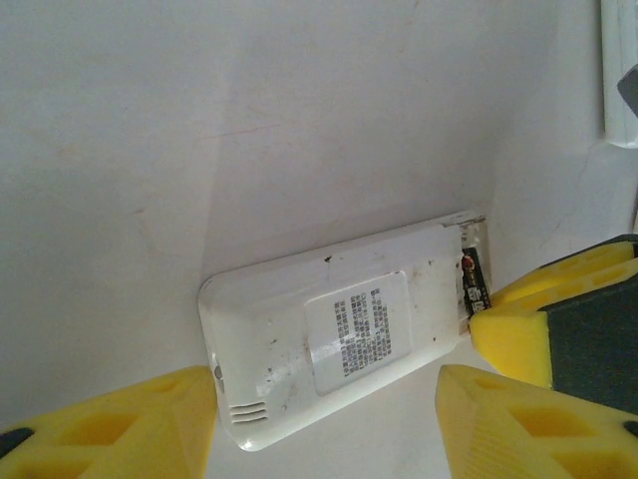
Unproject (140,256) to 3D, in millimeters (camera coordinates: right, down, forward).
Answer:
(-49, 5, 106)

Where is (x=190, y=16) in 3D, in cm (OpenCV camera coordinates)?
(-3.6, -6.2, 10.9)

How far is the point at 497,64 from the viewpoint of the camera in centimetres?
18.7

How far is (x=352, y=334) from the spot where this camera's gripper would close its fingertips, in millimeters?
32

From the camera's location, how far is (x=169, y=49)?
107mm

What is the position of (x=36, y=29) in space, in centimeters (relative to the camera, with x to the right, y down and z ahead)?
(-6.6, -4.9, 9.1)

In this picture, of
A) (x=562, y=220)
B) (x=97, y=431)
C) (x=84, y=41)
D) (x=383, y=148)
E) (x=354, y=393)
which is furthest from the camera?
(x=562, y=220)

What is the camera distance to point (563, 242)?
0.23 meters

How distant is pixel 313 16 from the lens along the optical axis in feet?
0.43

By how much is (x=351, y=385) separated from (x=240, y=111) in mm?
93

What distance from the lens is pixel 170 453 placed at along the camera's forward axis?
0.07 metres

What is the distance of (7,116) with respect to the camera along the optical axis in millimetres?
89

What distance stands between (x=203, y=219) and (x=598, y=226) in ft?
0.86

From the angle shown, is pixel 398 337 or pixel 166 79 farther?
pixel 398 337

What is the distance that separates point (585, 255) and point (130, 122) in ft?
0.56

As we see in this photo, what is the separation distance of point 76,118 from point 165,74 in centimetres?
2.6

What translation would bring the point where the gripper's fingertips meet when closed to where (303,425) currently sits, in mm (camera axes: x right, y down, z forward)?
(-6, 22, 26)

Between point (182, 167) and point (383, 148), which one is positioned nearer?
point (182, 167)

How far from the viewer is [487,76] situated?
0.602 ft

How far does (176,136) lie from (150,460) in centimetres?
8.1

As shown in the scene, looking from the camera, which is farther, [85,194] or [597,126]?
[597,126]

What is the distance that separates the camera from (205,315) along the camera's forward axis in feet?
0.34

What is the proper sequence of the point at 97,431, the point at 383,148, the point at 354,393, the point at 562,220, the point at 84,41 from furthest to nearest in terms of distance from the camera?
1. the point at 562,220
2. the point at 383,148
3. the point at 354,393
4. the point at 84,41
5. the point at 97,431

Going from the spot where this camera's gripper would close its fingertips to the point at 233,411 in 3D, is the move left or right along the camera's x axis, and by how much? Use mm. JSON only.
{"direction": "left", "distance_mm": 25}

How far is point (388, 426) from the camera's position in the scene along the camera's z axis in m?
0.16

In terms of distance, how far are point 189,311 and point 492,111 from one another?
16.4 centimetres

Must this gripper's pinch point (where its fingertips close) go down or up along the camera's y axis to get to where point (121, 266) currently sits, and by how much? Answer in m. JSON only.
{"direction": "up", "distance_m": 0.027}
